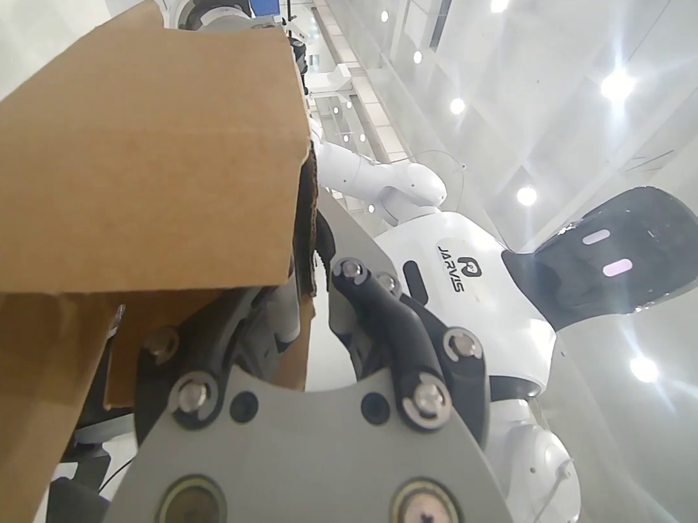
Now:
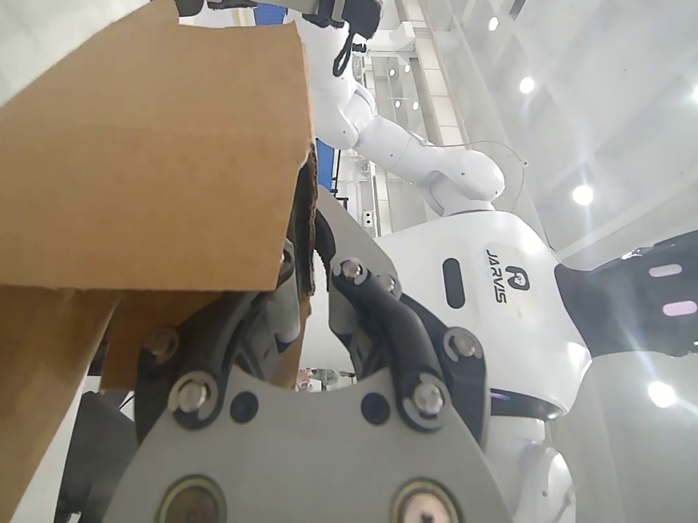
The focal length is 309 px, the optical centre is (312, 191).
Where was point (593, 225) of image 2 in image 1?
[542, 222]
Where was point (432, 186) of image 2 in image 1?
[385, 201]
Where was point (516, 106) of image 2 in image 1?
[451, 126]
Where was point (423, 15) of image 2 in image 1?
[355, 56]
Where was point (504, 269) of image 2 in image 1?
[456, 261]
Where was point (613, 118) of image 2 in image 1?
[536, 123]
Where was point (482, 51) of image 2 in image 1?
[413, 81]
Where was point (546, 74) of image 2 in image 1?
[471, 94]
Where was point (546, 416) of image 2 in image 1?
[527, 395]
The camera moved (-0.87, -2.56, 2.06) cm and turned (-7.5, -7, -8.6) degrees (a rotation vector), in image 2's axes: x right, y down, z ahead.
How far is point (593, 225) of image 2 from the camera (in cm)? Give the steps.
Same point in image 1: (542, 222)
Lens distortion: too large to triangulate
Estimated depth ≈ 372.8 cm
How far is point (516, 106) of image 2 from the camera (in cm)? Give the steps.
Same point in image 1: (451, 126)
Lens distortion: small
Corrected for the turn = (451, 126) rotated by (7.5, 7, 8.6) degrees = (518, 103)
Shift in y = 103 − 106 = -3 px, too small to triangulate
Estimated depth ≈ 475.7 cm
